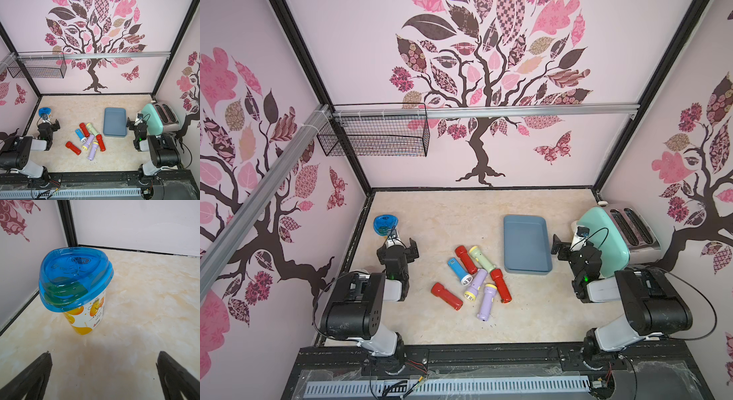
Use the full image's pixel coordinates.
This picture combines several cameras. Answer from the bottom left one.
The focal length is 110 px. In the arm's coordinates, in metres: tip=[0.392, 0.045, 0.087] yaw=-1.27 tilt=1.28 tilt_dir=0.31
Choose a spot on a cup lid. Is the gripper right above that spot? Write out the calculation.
Cup lid: pixel (74, 276)
Going straight down, the gripper lands at: (103, 380)
Offset right in the picture ≈ -0.028 m
Offset up in the picture ≈ 0.065 m
Picture right, in the arm's axes = (cos(yaw), sin(yaw)) = (cos(-1.27), sin(-1.27)) = (0.296, -0.955)
Picture up, in the arm's axes = (-sin(yaw), cos(yaw)) = (0.955, 0.296)
Move = offset right × picture right + offset up × picture up = -0.028 × (0.296, -0.955) + 0.065 × (0.955, 0.296) = (0.054, 0.046) m
Target = tip + move = (0.392, 0.045) + (0.054, 0.046) = (0.446, 0.091) m
Length of the move = √(0.054² + 0.046²) = 0.071 m
Lined up (within 0.02 m)? 0.071 ≥ 0.02, so no
